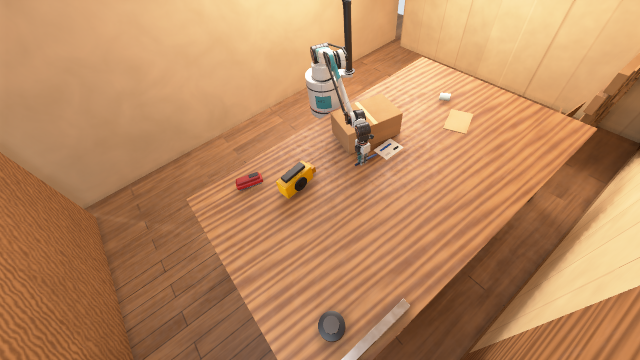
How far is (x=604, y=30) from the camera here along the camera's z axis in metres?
2.319

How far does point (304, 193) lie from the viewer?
1693 mm

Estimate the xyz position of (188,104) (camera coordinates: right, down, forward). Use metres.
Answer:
(-1.364, -0.783, 2.860)

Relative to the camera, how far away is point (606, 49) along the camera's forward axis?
2372 mm

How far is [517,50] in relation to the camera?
2.909 meters

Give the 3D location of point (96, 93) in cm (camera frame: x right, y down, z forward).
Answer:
(-188.5, -73.0, 232.6)

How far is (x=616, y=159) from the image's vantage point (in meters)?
2.461

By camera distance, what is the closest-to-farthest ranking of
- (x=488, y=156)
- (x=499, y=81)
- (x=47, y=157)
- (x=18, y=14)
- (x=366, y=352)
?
(x=366, y=352) → (x=488, y=156) → (x=18, y=14) → (x=47, y=157) → (x=499, y=81)

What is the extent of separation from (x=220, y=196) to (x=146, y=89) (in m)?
1.560

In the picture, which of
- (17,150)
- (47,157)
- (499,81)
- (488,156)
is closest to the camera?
(488,156)

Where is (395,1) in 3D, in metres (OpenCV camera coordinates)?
(1.040, -2.458, 3.797)

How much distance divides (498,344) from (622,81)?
2.013m

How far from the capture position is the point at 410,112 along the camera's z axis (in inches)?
80.22

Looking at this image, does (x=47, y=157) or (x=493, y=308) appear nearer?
(x=493, y=308)

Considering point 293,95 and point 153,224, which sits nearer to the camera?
point 153,224

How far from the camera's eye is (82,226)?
2399 millimetres

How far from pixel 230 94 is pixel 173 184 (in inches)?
45.41

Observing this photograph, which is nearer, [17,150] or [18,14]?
[18,14]

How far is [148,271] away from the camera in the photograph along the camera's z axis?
2.311m

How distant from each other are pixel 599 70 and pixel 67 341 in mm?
4430

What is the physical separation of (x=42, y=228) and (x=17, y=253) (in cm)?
39.0

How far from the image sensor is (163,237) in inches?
98.46

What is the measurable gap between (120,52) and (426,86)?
98.82 inches
